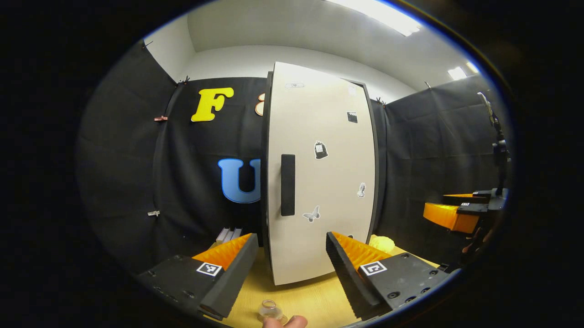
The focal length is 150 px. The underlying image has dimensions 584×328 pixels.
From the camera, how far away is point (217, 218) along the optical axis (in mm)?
765

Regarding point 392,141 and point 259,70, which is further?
point 392,141

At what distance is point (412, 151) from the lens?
821mm

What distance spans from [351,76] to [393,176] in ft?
3.59

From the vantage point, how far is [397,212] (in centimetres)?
88.8

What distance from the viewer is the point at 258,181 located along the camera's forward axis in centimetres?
81.7

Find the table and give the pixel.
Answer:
(315, 298)

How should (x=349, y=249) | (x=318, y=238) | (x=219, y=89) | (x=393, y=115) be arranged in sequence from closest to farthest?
(x=349, y=249) < (x=318, y=238) < (x=219, y=89) < (x=393, y=115)

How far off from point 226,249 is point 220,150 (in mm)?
816

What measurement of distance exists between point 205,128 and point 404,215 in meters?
1.58

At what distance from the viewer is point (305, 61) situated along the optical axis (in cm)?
98.6

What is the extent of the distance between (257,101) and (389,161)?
3.986 ft

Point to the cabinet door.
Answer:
(319,182)

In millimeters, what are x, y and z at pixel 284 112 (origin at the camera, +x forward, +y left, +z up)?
(320, 14, 143)

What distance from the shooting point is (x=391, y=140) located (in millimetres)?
1072

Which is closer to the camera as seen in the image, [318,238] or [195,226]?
[318,238]

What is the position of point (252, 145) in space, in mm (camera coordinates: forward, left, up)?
(845, 229, 146)

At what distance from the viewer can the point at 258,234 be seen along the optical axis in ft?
2.61

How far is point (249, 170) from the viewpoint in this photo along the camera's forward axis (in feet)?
2.68
